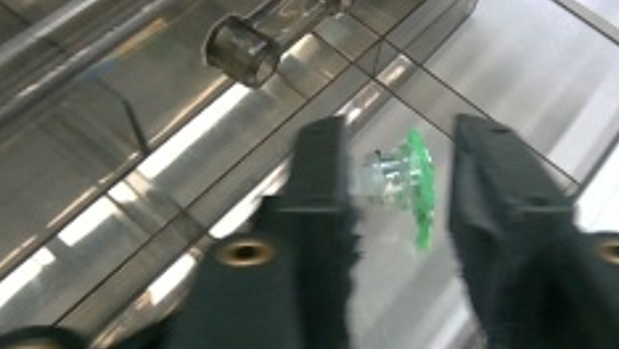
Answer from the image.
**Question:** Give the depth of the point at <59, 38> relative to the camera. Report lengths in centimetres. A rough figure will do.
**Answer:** Estimated at 9 cm.

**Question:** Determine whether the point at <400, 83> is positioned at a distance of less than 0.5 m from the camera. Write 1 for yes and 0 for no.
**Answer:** 1

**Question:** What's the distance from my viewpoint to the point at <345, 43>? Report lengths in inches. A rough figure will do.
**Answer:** 9 in from the camera.

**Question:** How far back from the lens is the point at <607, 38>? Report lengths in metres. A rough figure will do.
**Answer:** The camera is 0.23 m from the point at <607, 38>.

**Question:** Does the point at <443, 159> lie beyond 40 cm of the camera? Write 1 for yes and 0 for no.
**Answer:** 0

